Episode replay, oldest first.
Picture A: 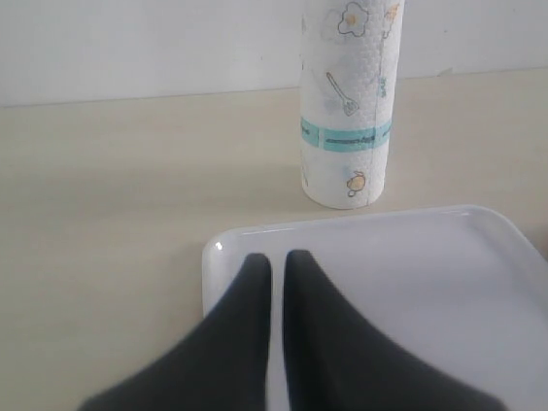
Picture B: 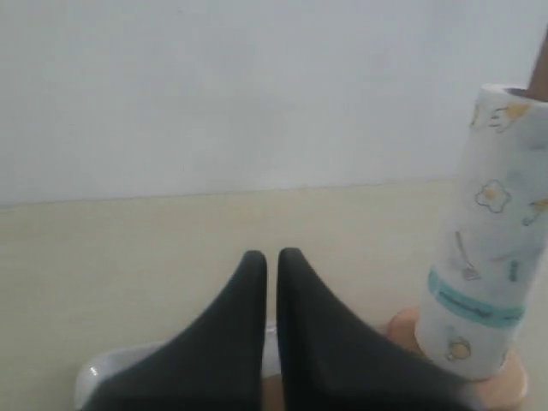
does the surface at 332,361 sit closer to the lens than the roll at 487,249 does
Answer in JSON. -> {"value": true}
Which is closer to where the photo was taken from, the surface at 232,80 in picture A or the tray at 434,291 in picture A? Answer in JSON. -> {"value": "tray at 434,291 in picture A"}
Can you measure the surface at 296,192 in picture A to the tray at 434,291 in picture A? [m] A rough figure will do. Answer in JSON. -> {"value_m": 0.16}
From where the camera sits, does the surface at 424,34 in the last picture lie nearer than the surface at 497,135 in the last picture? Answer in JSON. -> {"value": false}
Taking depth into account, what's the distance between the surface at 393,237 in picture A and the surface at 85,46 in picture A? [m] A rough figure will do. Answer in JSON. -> {"value_m": 0.46}
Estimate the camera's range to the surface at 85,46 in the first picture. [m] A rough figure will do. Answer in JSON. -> {"value_m": 0.61}
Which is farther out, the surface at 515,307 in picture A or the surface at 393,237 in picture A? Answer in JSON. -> {"value": "surface at 393,237 in picture A"}
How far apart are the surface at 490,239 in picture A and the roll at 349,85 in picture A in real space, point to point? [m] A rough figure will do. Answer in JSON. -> {"value_m": 0.17}
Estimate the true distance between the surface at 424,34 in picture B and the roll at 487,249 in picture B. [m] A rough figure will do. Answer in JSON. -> {"value_m": 0.48}
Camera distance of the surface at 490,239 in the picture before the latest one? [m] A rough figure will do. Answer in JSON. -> {"value_m": 0.40}
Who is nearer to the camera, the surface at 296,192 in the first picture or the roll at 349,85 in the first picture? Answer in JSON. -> {"value": "roll at 349,85 in the first picture"}
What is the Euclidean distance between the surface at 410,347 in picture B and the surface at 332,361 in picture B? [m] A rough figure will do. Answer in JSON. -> {"value_m": 0.39}
